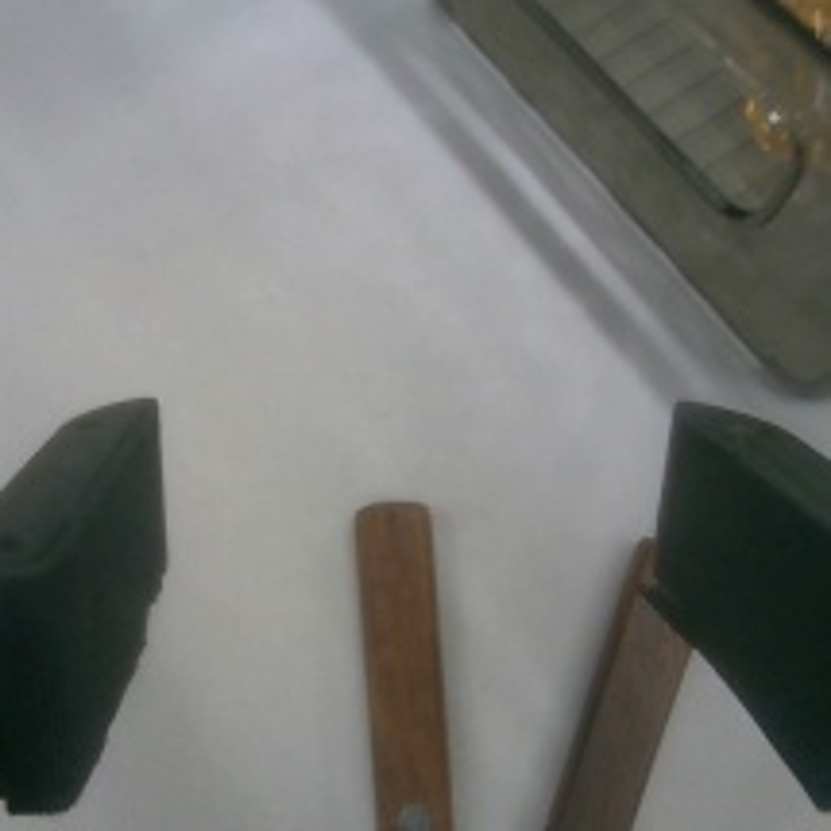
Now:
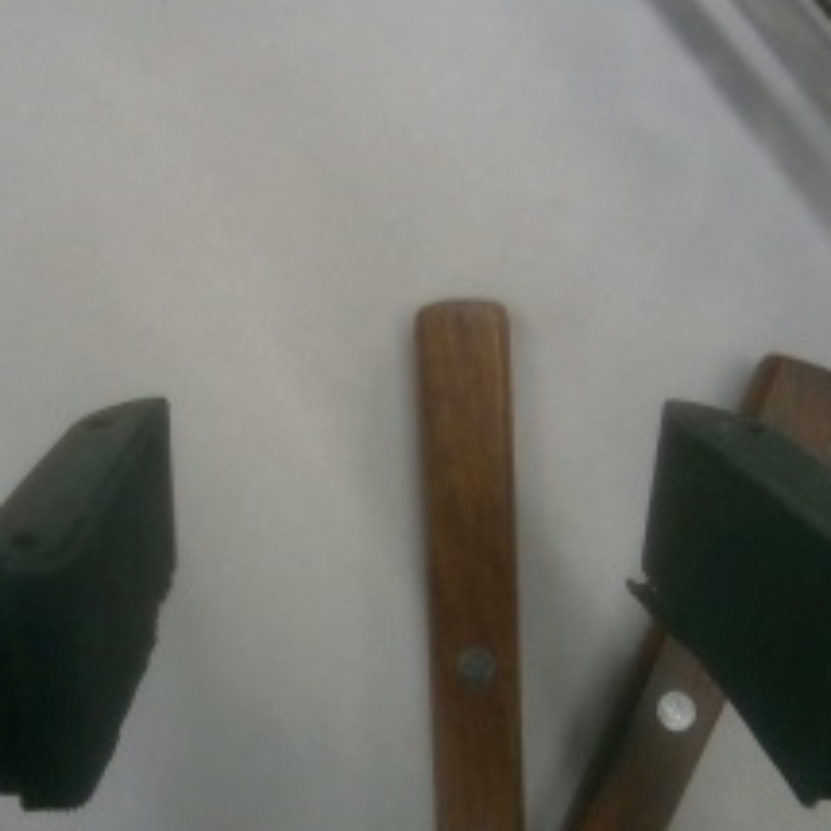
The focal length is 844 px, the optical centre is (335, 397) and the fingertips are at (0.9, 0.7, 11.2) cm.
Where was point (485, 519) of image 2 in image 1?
[417, 690]
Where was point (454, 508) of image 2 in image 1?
[391, 683]
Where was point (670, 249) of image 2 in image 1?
[560, 450]
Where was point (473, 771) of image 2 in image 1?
out of view
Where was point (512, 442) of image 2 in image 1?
[437, 620]
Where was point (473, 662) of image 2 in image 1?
[412, 816]
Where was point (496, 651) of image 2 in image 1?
[432, 806]
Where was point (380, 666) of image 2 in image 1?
[334, 824]
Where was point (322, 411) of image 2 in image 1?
[279, 597]
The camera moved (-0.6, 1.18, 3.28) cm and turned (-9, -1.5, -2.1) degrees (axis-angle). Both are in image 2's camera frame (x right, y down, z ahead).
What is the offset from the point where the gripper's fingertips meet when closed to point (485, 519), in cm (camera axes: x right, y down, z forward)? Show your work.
In image 1: (417, 690)
Lens distortion: small
Corrected for the turn = (417, 690) rotated by (9, 1.5, 2.1) degrees = (428, 552)
Shift in x = 428 - 485 = -57 px
Pixels from centre = 428 - 335 = 93 px
Depth = (focal length * move right - pixels from centre * move ahead) / shift = (844 * (-0.6) - 93 * 3.28) / (-57) = (-506.4 - 305.04) / (-57) = -811.44 / (-57) = 14.2 cm
Right of the camera = (x - centre x) * depth / focal length = (485 - 335) * 14.2 / 844 = 2.5 cm
Down from the camera = (y - centre y) * depth / focal length = (519 - 397) * 14.2 / 844 = 2.1 cm
Offset = (right, down, depth) - fingertips = (2.5, 2.1, 14.2) - (0.9, 0.7, 11.2) = (1.6, 1.4, 3.0) cm
Between the fingers? no
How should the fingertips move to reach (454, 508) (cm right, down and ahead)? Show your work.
In image 1: (391, 683)
Lens distortion: small
Corrected for the turn = (391, 683) rotated by (9, 1.5, 2.1) degrees = (403, 544)
Shift in x = 403 - 454 = -51 px
Pixels from centre = 403 - 335 = 68 px
Depth = (focal length * move right - pixels from centre * move ahead) / shift = (844 * (-0.6) - 68 * 3.28) / (-51) = (-506.4 - 223.04) / (-51) = -729.44 / (-51) = 14.3 cm
Right of the camera = (x - centre x) * depth / focal length = (454 - 335) * 14.3 / 844 = 2.0 cm
Down from the camera = (y - centre y) * depth / focal length = (508 - 397) * 14.3 / 844 = 1.9 cm
Offset = (right, down, depth) - fingertips = (2.0, 1.9, 14.3) - (0.9, 0.7, 11.2) = (1.1, 1.2, 3.1) cm
Between the fingers? no
